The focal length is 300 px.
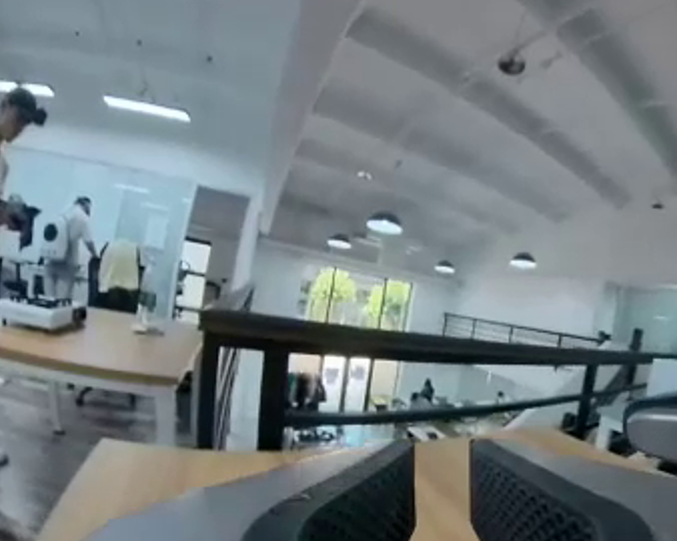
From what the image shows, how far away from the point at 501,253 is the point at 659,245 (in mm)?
3277

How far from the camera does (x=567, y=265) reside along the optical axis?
4916 millimetres

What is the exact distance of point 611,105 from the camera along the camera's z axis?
2.358 meters

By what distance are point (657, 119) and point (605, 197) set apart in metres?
2.075

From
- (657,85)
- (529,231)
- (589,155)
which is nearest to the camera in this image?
(657,85)

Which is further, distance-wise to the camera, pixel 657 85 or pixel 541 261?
pixel 541 261

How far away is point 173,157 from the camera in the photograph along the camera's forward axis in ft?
15.132

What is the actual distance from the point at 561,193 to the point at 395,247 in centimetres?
357.9

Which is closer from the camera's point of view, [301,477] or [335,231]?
[301,477]

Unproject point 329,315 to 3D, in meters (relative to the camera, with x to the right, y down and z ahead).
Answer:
(-0.193, 0.881, 6.075)

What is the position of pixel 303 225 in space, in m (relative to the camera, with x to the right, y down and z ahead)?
(-0.757, -0.955, 6.678)

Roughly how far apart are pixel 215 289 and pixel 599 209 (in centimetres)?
724.5

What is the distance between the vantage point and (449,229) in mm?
6367

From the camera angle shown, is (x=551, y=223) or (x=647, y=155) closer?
(x=647, y=155)

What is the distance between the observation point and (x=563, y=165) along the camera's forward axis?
11.655 feet

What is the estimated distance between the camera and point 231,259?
5.203 metres

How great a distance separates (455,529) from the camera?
1.164 ft

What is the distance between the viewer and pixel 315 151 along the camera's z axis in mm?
5289

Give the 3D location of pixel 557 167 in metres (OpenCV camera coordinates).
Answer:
(3.360, -1.763, 3.884)

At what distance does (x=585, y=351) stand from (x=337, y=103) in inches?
169.04

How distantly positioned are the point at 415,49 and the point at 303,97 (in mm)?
2067

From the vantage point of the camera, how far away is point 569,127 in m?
3.079

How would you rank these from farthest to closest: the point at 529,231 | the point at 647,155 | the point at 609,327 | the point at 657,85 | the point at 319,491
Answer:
the point at 529,231, the point at 609,327, the point at 647,155, the point at 657,85, the point at 319,491
